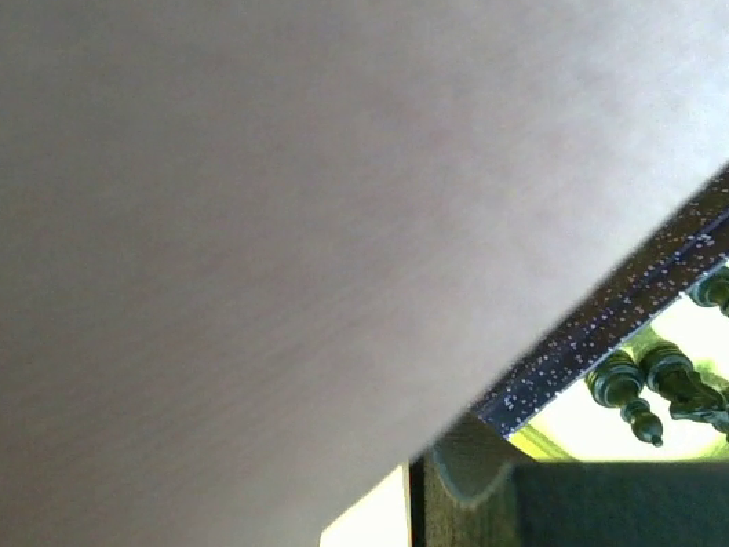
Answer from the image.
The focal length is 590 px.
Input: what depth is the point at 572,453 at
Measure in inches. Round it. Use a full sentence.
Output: The distance between the lens and the point at 572,453 is 9 inches.
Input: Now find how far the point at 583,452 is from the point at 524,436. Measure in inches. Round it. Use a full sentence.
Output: The point at 583,452 lies at a distance from the point at 524,436 of about 1 inch.
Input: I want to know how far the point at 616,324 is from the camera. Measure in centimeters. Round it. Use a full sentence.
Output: The point at 616,324 is at a depth of 15 centimeters.
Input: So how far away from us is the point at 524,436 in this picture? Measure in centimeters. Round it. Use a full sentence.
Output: From where the picture was taken, the point at 524,436 is about 23 centimeters away.
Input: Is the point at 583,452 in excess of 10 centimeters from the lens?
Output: yes
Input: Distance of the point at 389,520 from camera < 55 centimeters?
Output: yes
